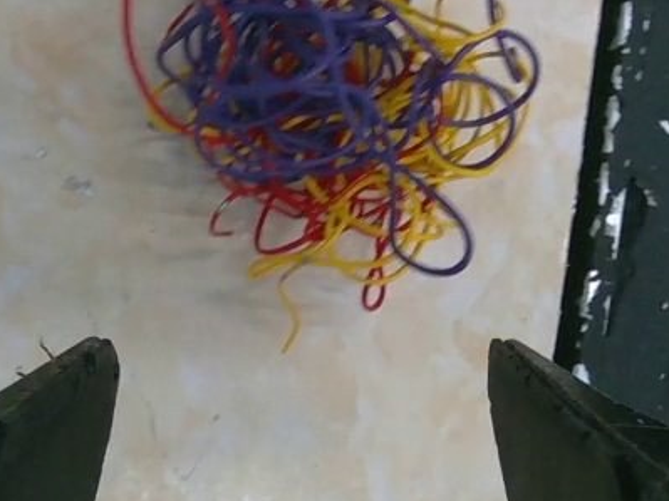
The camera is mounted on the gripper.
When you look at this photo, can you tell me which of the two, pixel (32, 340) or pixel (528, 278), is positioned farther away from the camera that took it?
Pixel (528, 278).
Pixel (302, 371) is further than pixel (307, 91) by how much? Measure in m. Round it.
About 0.06 metres.
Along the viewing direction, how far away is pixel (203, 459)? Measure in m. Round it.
About 0.23 metres.
